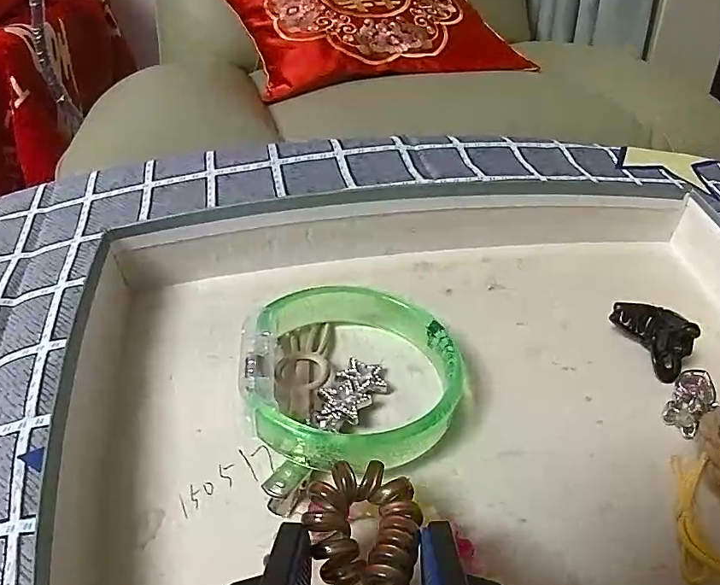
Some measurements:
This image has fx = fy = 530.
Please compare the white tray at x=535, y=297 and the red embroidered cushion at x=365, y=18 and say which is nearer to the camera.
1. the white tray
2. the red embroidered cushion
1
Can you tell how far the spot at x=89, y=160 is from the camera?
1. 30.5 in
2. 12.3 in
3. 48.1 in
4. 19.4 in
4
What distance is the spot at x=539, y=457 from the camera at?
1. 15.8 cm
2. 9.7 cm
1
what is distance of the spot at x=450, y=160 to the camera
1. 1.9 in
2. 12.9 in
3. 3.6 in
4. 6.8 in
2
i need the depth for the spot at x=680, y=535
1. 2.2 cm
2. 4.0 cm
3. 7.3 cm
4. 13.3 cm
4
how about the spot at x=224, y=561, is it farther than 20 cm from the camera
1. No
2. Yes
1
